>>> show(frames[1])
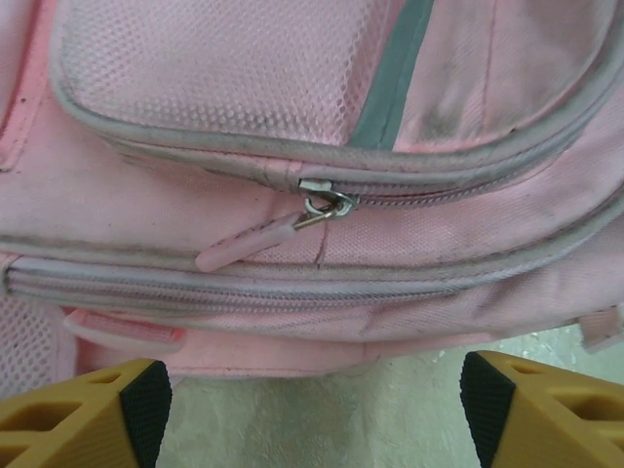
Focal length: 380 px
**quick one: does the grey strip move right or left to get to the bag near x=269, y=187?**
left

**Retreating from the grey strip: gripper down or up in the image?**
down

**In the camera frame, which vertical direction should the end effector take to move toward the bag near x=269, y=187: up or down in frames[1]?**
up

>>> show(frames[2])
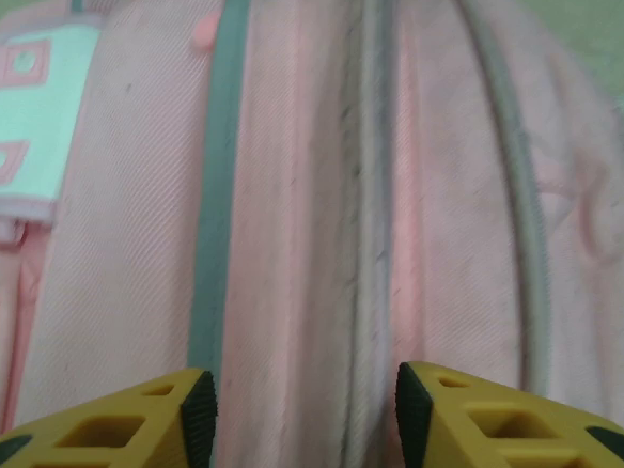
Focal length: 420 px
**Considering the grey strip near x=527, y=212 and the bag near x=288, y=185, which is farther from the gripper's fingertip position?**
the grey strip

